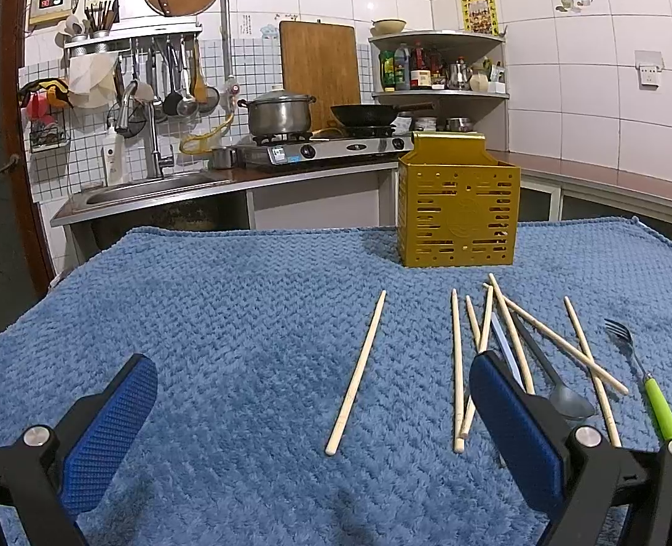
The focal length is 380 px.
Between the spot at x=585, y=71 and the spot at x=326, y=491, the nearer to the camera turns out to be the spot at x=326, y=491.
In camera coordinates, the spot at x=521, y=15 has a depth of 58.2 inches.
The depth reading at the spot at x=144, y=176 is 56.1 inches.
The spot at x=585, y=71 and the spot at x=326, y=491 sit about 77.0 inches from each other.
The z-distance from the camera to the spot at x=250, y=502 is 7.0 inches.
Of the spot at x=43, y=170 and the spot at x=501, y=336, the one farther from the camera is the spot at x=43, y=170.
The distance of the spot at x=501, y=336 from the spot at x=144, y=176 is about 60.4 inches.
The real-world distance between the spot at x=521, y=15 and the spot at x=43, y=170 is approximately 94.8 inches.
